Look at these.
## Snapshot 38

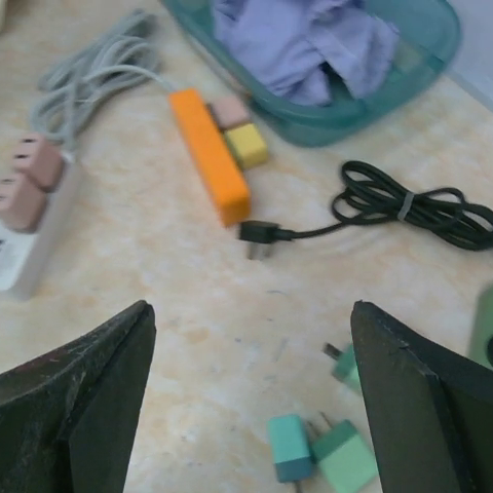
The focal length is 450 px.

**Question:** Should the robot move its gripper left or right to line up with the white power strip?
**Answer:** Left.

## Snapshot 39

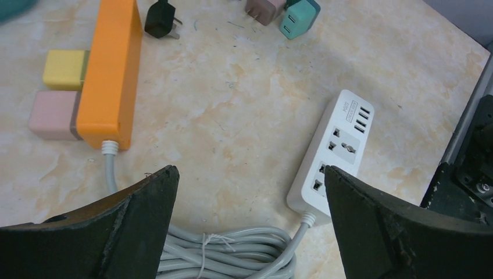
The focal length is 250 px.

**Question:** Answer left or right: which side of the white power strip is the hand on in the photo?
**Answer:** Left.

